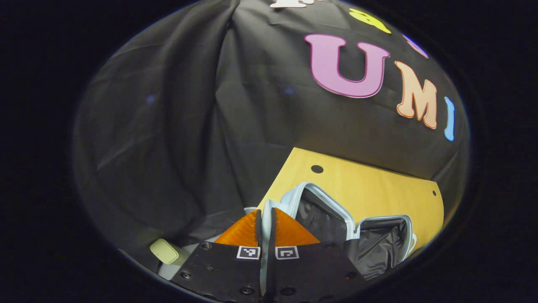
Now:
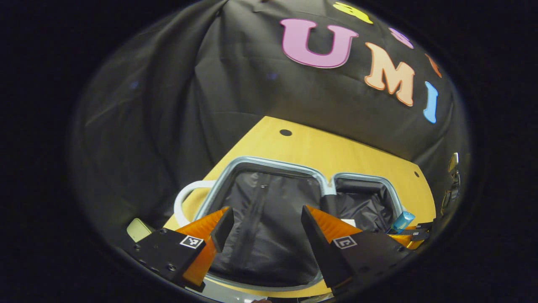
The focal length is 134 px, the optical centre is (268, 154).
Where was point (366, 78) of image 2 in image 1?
[398, 107]
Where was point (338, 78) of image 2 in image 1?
[371, 107]
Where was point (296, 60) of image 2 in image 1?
[328, 89]
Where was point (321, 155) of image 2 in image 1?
[353, 193]
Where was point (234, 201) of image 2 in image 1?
hidden
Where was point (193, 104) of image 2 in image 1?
[217, 134]
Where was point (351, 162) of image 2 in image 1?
[378, 196]
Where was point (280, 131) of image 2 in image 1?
[311, 168]
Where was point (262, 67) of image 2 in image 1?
[291, 96]
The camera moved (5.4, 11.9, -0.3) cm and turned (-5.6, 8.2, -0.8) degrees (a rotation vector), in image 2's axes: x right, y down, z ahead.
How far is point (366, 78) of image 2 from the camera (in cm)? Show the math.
Same point in image 1: (398, 107)
Lens distortion: too large to triangulate
Estimated depth ≈ 36.7 cm
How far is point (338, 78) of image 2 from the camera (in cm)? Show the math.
Same point in image 1: (371, 107)
Lens distortion: too large to triangulate
Estimated depth ≈ 41.8 cm
